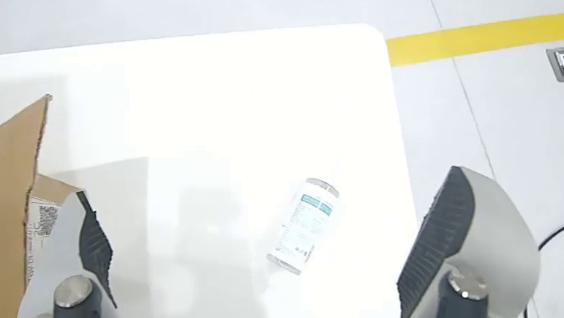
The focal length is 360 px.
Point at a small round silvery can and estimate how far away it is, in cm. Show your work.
Location: (316, 201)
Edges: (282, 266), (326, 182)
Span in the image = √((326 - 282)² + (266 - 182)²) = 95 px
True span ≈ 9.1 cm
Depth = focal length × true span / span in the image = 360 × 9.1 / 95 = 34.5 cm
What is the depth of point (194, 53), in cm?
43.0
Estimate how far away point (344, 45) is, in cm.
43.5
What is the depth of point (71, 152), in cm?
40.1
